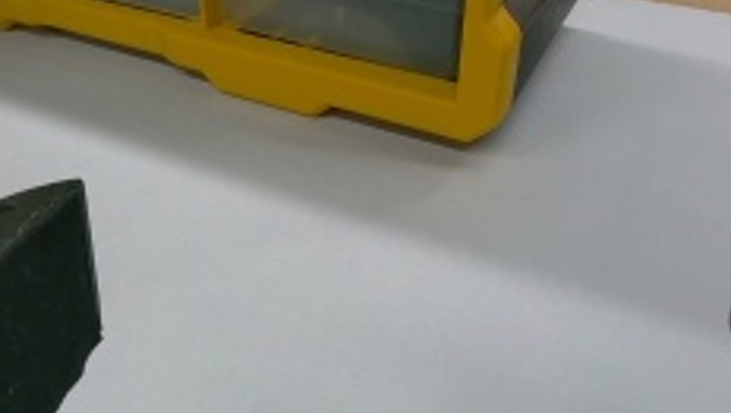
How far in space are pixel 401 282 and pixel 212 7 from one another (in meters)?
0.156

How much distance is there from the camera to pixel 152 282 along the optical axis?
20.8cm

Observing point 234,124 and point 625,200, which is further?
point 234,124

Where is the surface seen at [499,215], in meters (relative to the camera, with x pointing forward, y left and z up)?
(0.234, -0.045, -0.003)

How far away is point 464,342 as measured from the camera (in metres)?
0.192

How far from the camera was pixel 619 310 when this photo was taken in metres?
0.201

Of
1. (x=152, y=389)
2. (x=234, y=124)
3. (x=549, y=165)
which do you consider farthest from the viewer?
(x=234, y=124)

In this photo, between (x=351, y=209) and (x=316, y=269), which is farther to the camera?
(x=351, y=209)

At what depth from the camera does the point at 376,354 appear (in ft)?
0.615

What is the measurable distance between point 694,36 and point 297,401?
11.41 inches

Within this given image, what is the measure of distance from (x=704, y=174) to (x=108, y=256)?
0.693 feet

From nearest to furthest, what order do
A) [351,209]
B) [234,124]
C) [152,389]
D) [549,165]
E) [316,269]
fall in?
[152,389]
[316,269]
[351,209]
[549,165]
[234,124]

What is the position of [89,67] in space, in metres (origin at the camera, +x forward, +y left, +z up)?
(0.318, 0.131, 0.066)

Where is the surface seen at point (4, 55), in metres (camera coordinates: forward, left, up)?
(0.327, 0.177, 0.074)

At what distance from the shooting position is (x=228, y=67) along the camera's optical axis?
28.9cm

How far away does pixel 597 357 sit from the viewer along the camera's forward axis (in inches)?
7.40

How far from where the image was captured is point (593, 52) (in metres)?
0.336

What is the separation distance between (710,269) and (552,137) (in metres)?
0.082

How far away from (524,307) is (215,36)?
175 mm

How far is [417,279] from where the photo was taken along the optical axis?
0.210 metres

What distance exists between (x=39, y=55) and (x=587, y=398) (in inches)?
11.41

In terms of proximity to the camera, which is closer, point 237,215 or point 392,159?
point 237,215

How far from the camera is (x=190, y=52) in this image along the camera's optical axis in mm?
295
